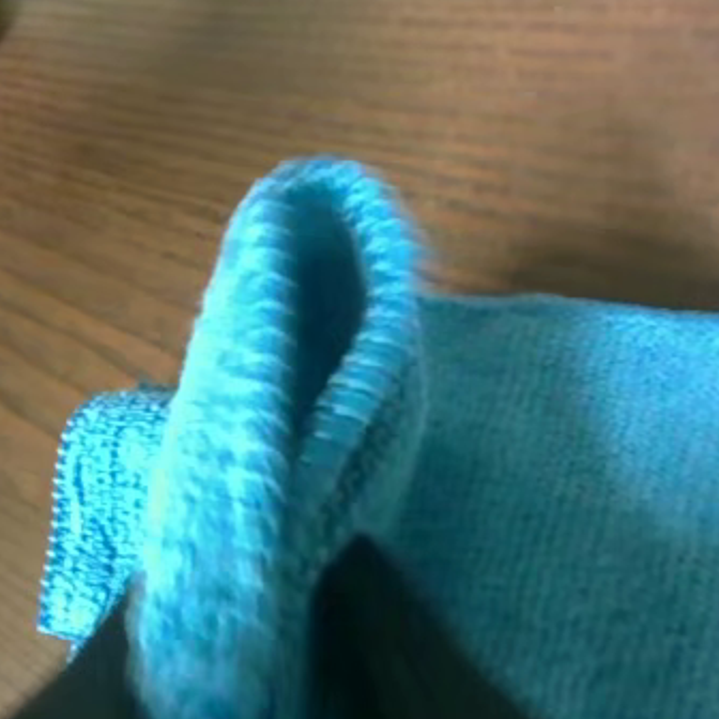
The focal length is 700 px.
lateral move to align with the cloth at <640, 480>:
5.7 cm to the right.
forward gap from the fingertips along the tool axis to the cloth at <640, 480>:
1.3 cm.
